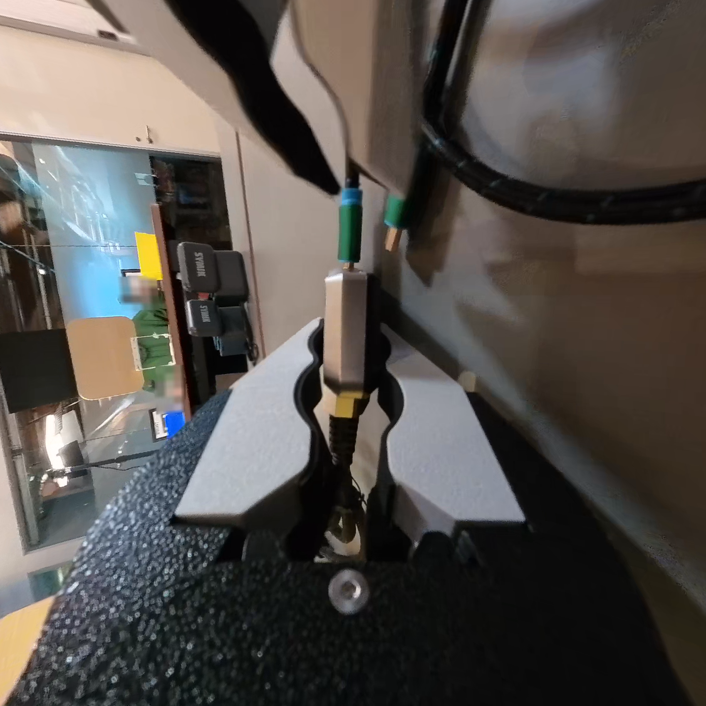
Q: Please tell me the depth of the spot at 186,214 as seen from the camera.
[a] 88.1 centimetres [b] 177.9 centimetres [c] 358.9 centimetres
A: [c]
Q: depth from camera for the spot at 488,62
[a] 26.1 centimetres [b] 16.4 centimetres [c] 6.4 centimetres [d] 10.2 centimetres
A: [d]
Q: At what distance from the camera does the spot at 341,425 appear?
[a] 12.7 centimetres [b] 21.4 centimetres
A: [a]
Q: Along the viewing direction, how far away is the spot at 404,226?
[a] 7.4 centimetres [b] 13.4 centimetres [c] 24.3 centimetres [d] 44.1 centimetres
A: [b]
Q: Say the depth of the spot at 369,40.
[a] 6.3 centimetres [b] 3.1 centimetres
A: [a]
